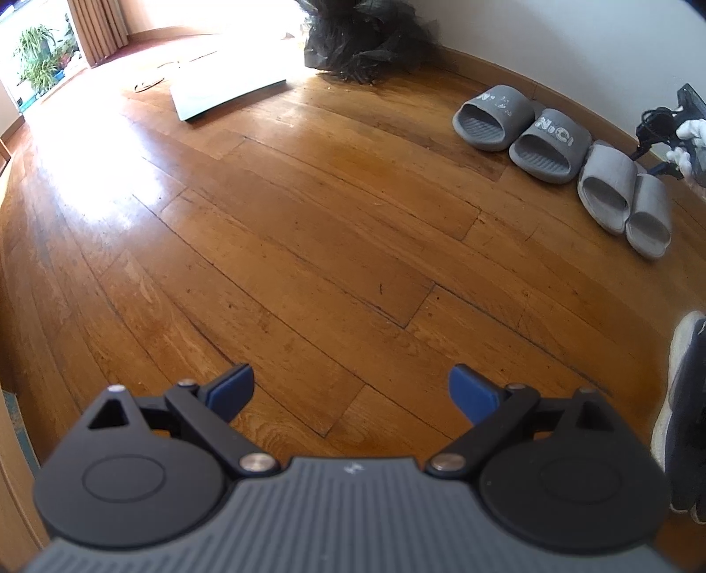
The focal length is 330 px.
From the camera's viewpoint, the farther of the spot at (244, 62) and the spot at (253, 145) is the spot at (244, 62).
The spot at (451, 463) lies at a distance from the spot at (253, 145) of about 43 centimetres.
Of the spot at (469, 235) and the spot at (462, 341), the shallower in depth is the spot at (462, 341).
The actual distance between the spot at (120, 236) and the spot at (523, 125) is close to 54 centimetres.
